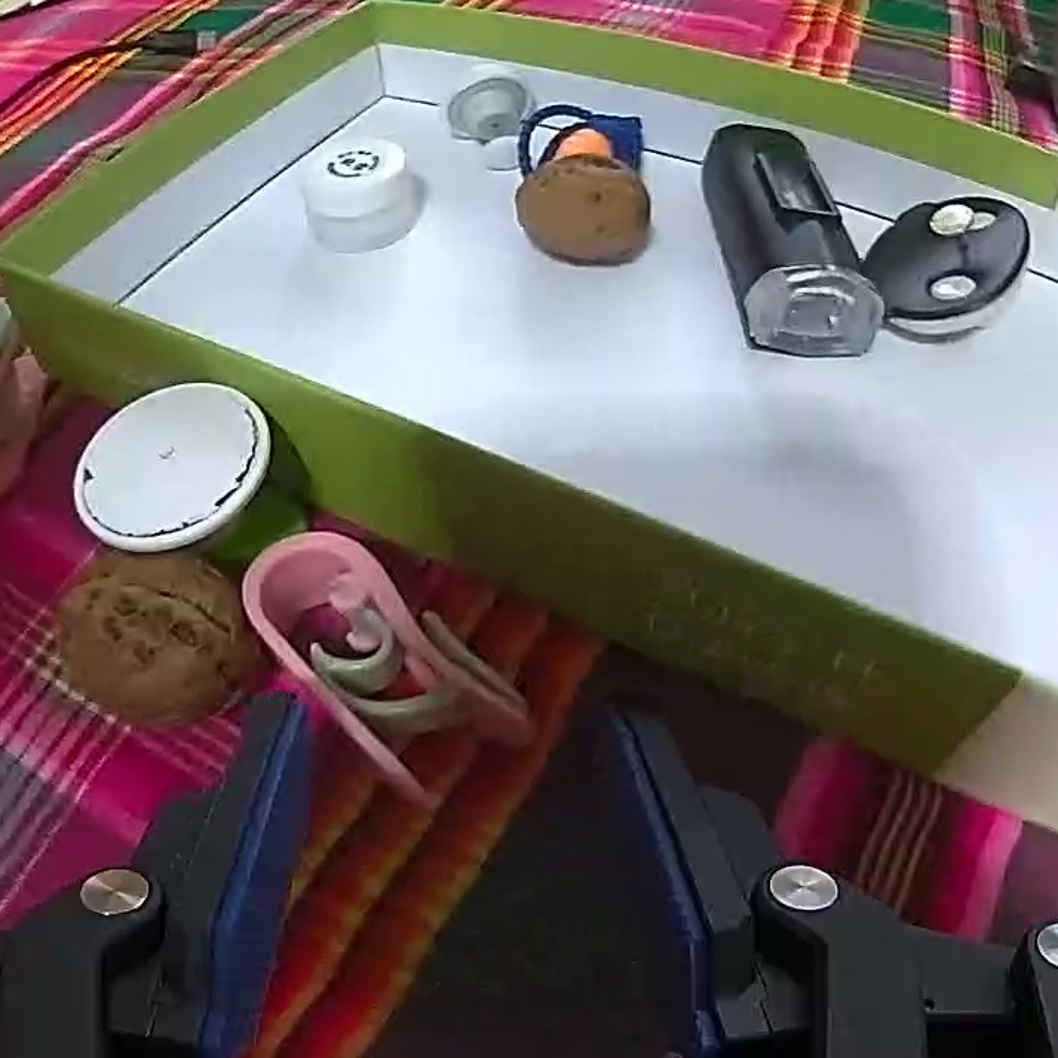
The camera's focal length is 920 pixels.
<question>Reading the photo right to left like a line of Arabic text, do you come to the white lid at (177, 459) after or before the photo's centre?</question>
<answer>after</answer>
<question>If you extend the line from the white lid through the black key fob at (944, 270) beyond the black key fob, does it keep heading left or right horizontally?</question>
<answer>right</answer>
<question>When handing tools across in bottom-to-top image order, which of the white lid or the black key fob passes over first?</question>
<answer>the white lid</answer>
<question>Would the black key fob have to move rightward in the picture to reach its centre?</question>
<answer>no</answer>
